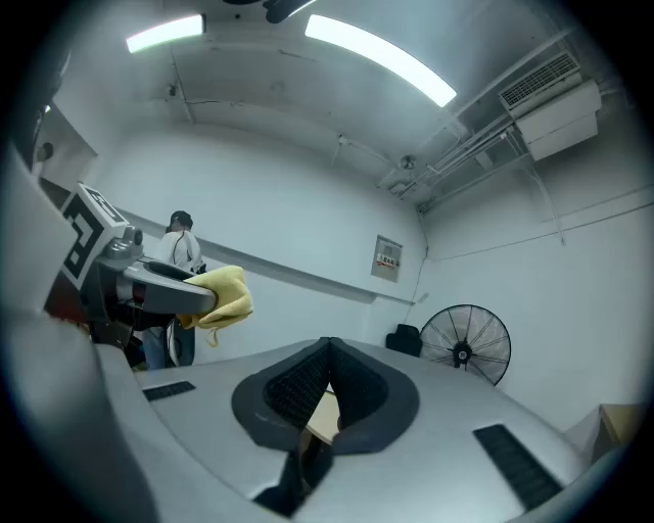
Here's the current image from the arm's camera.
Input: Identify whichever of the cloth at (220, 293) and the spot at pixel (284, 196) lies farther from the camera.
Options: the cloth at (220, 293) | the spot at pixel (284, 196)
Output: the spot at pixel (284, 196)
Input: Give me the depth of the spot at pixel (403, 271).
Options: 3.22 meters | 1.94 meters | 1.17 meters | 0.70 meters
Output: 1.94 meters
Input: If you measured straight from the spot at pixel (321, 264) to the cloth at (220, 293) with a ruler, what would you get?
Options: 0.39 meters | 0.75 meters | 0.20 meters | 1.44 meters
Output: 1.44 meters
